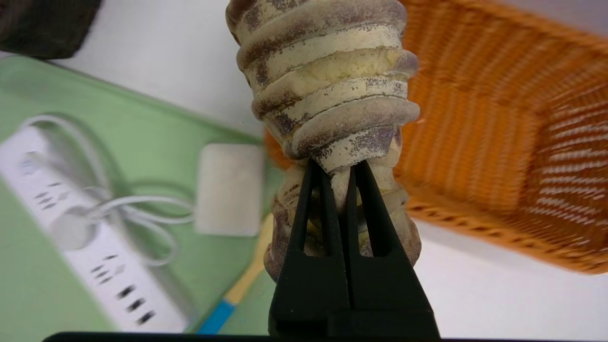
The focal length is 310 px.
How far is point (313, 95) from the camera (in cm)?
9.6
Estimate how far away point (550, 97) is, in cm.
31.2
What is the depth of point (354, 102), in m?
0.092
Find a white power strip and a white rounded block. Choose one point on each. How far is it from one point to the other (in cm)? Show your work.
White power strip: at (62, 208), depth ≈ 27.1 cm
White rounded block: at (231, 190), depth ≈ 28.4 cm
Offset in the image plane ≈ 14.8 cm
Depth offset = 28.4 - 27.1 = 1.3 cm
Total distance = sqrt(offset in the image plane^2 + depth offset^2) = sqrt(14.8^2 + 1.3^2) = 14.9 cm
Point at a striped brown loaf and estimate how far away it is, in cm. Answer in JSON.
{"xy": [327, 90], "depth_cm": 9.4}
